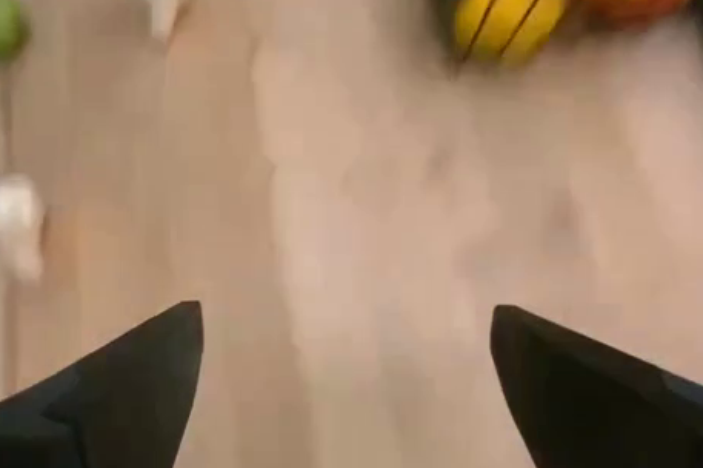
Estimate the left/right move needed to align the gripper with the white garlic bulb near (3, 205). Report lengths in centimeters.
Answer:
Left 20.3 centimetres.
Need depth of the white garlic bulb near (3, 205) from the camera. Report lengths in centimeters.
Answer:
Approximately 31.4 centimetres.
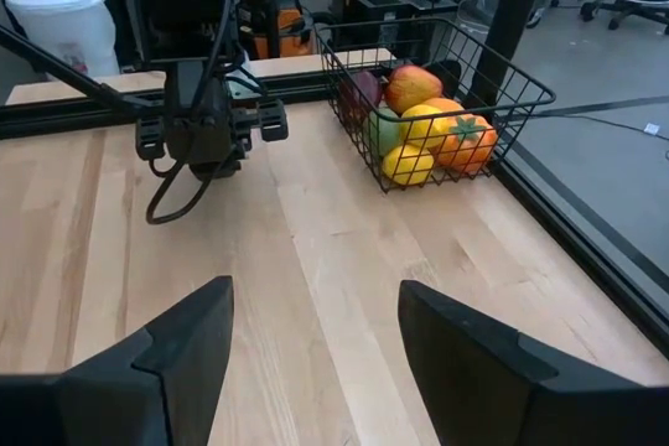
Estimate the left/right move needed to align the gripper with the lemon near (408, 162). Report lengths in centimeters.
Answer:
Right 14.8 centimetres.
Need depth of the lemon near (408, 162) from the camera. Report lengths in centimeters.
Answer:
Approximately 50.6 centimetres.
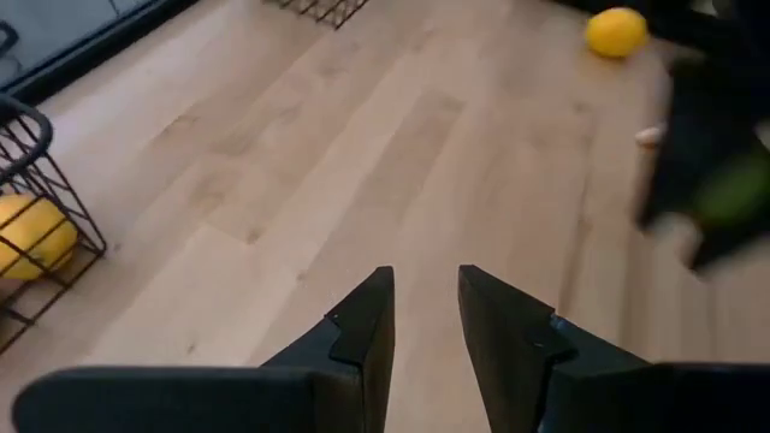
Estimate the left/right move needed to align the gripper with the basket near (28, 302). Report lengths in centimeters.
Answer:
Left 25.5 centimetres.
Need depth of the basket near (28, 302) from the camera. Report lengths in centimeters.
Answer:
Approximately 26.2 centimetres.
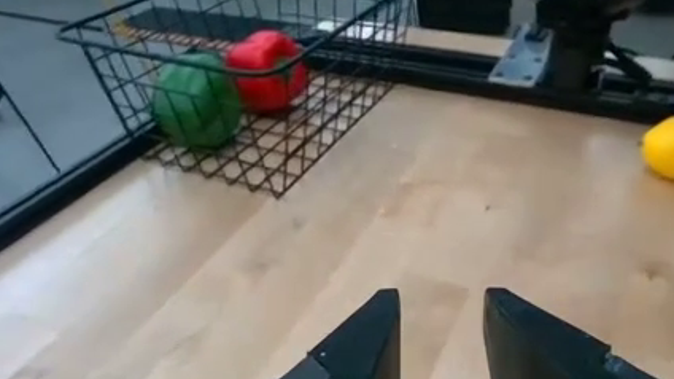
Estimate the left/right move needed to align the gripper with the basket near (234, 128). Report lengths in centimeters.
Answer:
Left 16.7 centimetres.
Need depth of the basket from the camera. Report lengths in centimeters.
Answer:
Approximately 49.8 centimetres.
